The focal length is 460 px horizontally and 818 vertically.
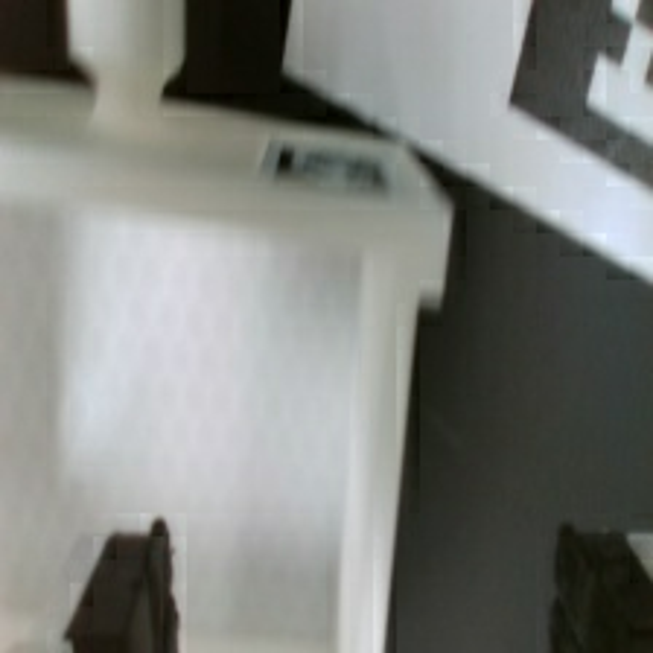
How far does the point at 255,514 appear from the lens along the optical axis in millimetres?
125

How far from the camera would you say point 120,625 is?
6.5 centimetres

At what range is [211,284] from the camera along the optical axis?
0.110 m

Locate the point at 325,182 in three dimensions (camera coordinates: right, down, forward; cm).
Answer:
(-0.1, -1.2, 7.2)

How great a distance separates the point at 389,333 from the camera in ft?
0.234

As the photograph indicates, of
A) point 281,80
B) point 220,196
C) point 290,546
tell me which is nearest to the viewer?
point 220,196

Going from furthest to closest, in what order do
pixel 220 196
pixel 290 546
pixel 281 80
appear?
1. pixel 290 546
2. pixel 281 80
3. pixel 220 196

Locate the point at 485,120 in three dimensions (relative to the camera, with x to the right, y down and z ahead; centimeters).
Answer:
(3.6, -2.6, 10.7)

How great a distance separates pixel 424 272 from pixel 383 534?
0.027 metres

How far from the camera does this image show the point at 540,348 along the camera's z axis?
0.119 m

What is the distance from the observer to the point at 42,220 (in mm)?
107

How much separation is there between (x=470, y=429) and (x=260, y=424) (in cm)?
5.6

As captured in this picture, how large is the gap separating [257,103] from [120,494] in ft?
0.224

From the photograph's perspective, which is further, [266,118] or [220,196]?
[266,118]

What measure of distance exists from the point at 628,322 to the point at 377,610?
0.081 metres

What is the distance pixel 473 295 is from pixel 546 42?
36 millimetres

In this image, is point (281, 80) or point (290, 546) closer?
point (281, 80)

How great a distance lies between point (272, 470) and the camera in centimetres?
12.3

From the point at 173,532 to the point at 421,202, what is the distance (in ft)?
0.294

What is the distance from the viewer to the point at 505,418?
0.402 feet

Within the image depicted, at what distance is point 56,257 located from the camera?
0.108 meters

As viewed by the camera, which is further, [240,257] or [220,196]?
[240,257]

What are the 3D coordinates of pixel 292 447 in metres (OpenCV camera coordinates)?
(-0.010, 0.019, 0.122)
